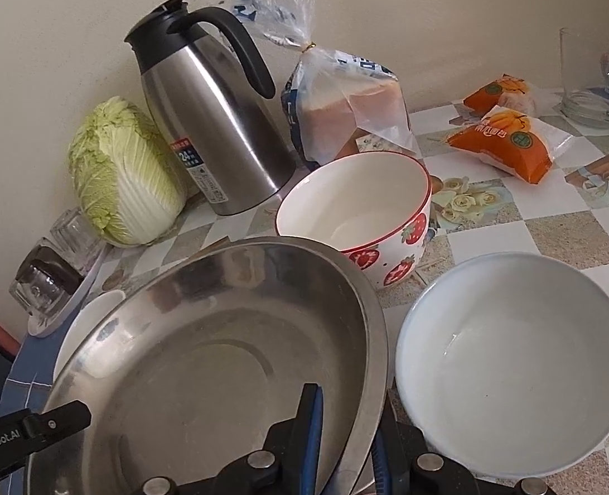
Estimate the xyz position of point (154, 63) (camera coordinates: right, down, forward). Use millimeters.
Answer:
(-168, -208, 314)

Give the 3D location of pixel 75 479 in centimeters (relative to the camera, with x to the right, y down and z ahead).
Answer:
(-15.2, 13.4, 14.3)

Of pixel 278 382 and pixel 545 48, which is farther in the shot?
pixel 545 48

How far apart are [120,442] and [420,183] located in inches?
10.77

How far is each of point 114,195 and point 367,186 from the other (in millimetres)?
311

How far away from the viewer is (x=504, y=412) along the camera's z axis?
13.9 cm

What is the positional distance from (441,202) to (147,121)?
1.234 ft

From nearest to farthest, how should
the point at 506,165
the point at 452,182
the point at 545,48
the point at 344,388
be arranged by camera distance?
1. the point at 344,388
2. the point at 506,165
3. the point at 452,182
4. the point at 545,48

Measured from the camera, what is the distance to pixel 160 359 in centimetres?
21.4

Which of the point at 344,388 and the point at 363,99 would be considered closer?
the point at 344,388

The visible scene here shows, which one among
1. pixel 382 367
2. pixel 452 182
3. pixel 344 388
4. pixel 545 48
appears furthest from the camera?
pixel 545 48

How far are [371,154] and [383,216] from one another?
0.06 meters

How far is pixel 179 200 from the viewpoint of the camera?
0.47 m

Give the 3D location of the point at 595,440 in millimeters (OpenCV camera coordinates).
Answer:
(111, 69, 79)

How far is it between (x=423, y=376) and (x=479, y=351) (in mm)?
42

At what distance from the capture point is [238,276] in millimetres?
219

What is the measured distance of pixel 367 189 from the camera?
0.949 feet

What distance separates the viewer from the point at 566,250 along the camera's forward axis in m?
0.20

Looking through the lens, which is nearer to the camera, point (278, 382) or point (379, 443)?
point (379, 443)

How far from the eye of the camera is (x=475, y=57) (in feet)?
1.25

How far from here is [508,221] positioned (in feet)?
0.78

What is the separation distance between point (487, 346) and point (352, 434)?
0.367 feet

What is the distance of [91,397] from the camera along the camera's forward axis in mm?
190
